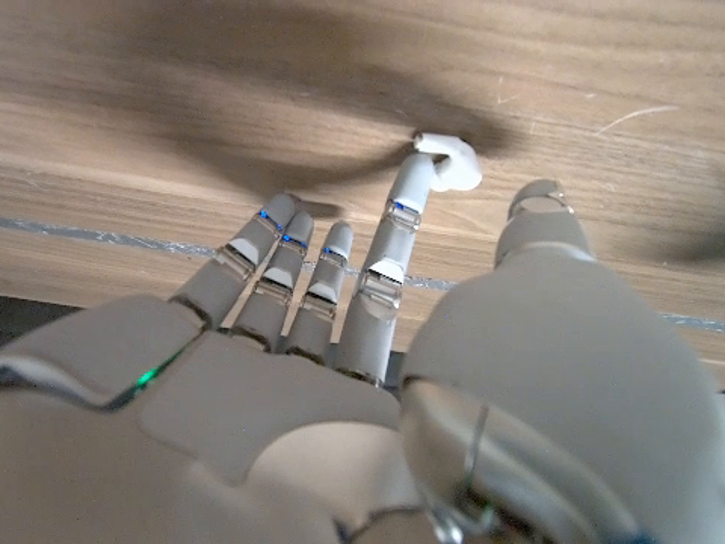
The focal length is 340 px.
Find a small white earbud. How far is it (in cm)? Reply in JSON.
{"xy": [446, 166], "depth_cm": 14.7}
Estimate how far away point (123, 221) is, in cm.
23.9
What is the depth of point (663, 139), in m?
0.131
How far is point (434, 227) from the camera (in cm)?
20.3
